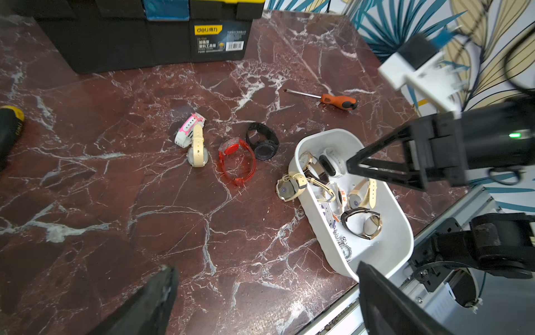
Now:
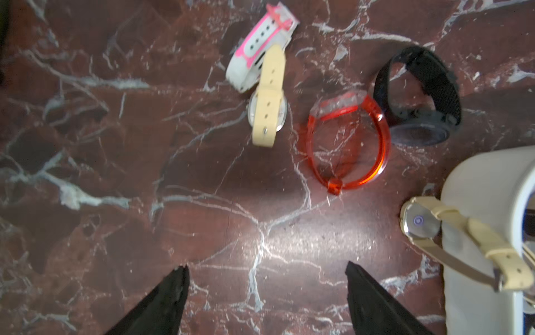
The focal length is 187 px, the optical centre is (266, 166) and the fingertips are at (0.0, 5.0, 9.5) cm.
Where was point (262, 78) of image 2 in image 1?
[193, 135]
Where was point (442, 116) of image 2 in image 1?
[269, 140]
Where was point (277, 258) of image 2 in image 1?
[219, 233]
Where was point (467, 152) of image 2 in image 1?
[292, 156]
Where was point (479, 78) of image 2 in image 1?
[286, 131]
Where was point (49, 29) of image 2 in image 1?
[55, 135]
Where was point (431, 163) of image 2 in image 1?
[281, 165]
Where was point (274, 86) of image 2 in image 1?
[199, 136]
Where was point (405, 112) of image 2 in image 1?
[256, 142]
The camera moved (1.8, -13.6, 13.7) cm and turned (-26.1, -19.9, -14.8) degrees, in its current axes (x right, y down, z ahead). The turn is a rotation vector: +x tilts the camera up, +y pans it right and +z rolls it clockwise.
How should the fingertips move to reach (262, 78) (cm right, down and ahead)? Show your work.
In image 1: (193, 135)
Lens distortion: small
With the camera's turn undone = (193, 135) rotated by (26.1, 19.9, 14.8) degrees = (278, 26)
Disparity in y = 26 - 78 = -52 px
Pixels from centre = 26 - 166 = -140 px
Depth = (focal length · move down - pixels from centre · move ahead) / disparity = (187 · (-13.6) - (-140) · 13.7) / (-52) = (-2543.2 - (-1918)) / (-52) = -625.2 / (-52) = 12.0 cm
Right of the camera ≈ -0.3 cm
Down from the camera ≈ -5.2 cm
Offset = (right, down, depth) - fingertips = (-0.3, -5.2, 12.0) - (0.0, 5.0, 9.5) = (-0.3, -10.2, 2.5) cm
If I closed now, would that point be between the fingertips? no
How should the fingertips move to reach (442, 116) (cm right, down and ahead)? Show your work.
In image 1: (269, 140)
Lens distortion: small
With the camera's turn undone = (269, 140) rotated by (26.1, 19.9, 14.8) degrees = (368, 45)
Disparity in x = 368 - 442 = -74 px
Pixels from centre = 368 - 266 = 102 px
Depth = (focal length · move right - pixels from centre · move ahead) / disparity = (187 · 1.8 - 102 · 13.7) / (-74) = (336.6 - 1397.4) / (-74) = -1060.8 / (-74) = 14.3 cm
Right of the camera ≈ 13.5 cm
Down from the camera ≈ -3.6 cm
Offset = (right, down, depth) - fingertips = (13.5, -3.6, 14.3) - (0.0, 5.0, 9.5) = (13.5, -8.6, 4.8) cm
If I closed now, would that point be between the fingertips? no
